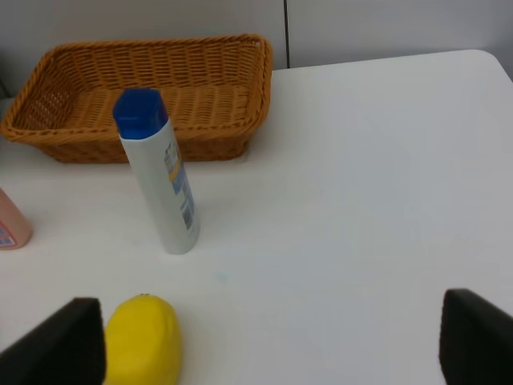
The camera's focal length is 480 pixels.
> tcp to the tan basket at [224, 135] along the approach axis, how far
Tell me briefly.
About 383 millimetres along the axis.
> tcp to the lemon along the approach axis, how far
Tell me briefly.
About 191 millimetres along the axis.
> tcp to the upright tube along the approach axis, how far
Tell me briefly.
About 272 millimetres along the axis.
> Is the upright tube positioned to the left or right of the gripper in this frame? Tell me briefly.
From what I can see, left.
> Could you work out how far sideways the hand needs to shift to line up with the lemon? Tell me briefly.
Just about 87 millimetres left.
> For the tan basket, what's the left/right correction for the gripper? Tell me briefly.
Roughly 35 millimetres left for the tan basket.
> Up or down, going by the wrist camera, to point the end effector at the lemon? Tell me briefly.
Camera frame says down.
